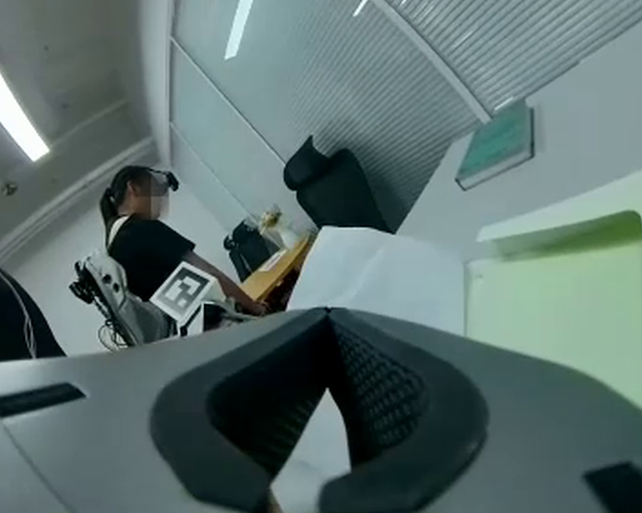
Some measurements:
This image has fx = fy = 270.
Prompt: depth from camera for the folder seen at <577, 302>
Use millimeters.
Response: 205 millimeters

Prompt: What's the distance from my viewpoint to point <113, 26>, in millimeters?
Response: 1773 millimeters

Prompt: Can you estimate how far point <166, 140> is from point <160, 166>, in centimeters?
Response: 86.9 centimeters

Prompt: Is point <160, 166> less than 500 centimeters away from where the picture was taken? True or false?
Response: true

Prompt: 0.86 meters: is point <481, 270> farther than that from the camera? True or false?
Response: false

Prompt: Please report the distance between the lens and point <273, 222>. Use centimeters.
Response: 174.8 centimeters

